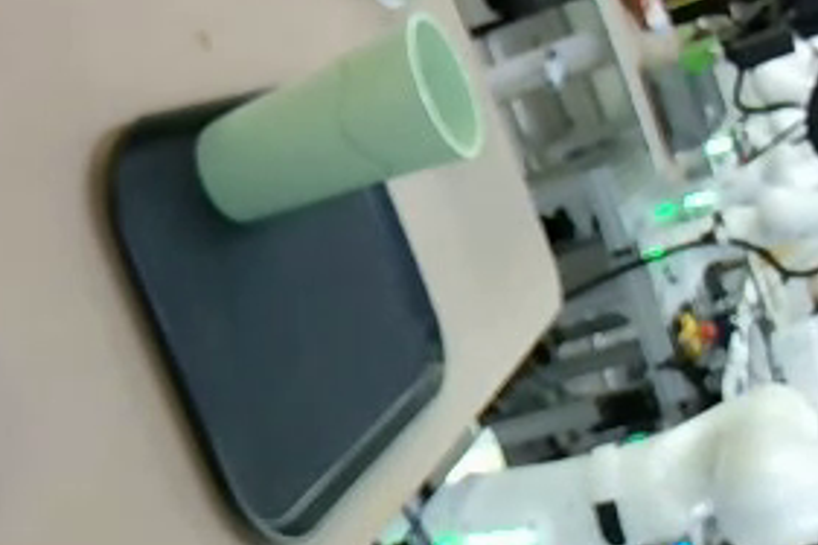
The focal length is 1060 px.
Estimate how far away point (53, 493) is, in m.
0.47
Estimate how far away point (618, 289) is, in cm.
244.5
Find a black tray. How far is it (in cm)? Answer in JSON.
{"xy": [292, 322], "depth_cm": 69.4}
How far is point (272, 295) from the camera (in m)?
0.68
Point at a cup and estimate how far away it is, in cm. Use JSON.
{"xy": [391, 109], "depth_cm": 56.3}
